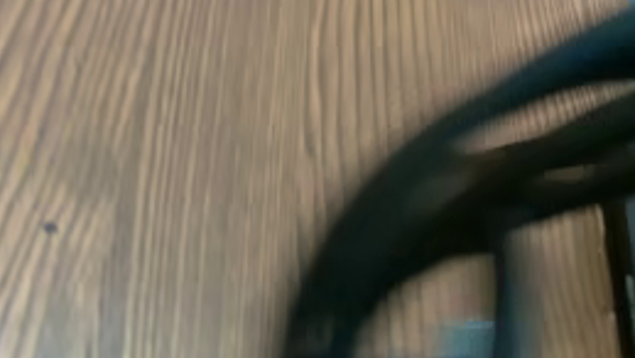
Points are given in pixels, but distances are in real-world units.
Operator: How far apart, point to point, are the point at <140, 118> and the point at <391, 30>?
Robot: ~18.4 centimetres
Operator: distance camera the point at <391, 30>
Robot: ~53.3 centimetres
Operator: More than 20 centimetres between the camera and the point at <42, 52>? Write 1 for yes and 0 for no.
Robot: 1
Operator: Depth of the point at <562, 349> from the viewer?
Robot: ~44.2 centimetres
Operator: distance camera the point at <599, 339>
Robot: ~45.4 centimetres
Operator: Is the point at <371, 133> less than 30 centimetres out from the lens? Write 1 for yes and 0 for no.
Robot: 0
